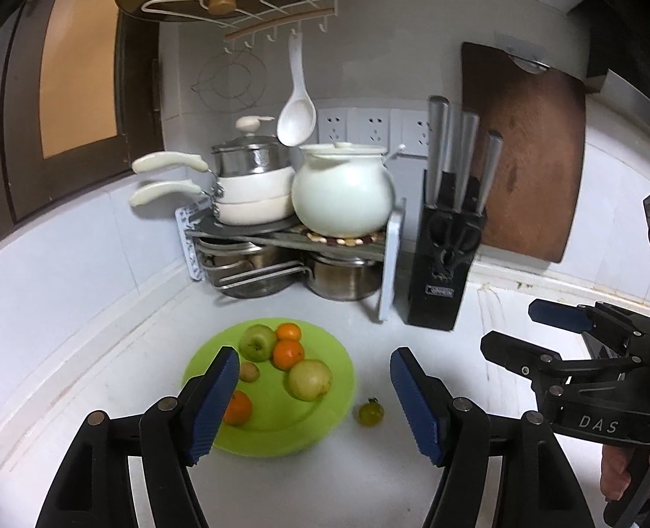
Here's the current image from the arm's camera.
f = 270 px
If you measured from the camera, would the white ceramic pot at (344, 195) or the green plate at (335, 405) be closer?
The green plate
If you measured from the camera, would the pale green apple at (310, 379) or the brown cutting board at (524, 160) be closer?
The pale green apple
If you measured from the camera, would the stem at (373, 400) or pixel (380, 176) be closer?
The stem at (373, 400)
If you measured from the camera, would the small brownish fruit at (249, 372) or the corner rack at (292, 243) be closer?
The small brownish fruit
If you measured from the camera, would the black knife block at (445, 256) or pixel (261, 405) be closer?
Pixel (261, 405)
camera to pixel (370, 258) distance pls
35.9 cm
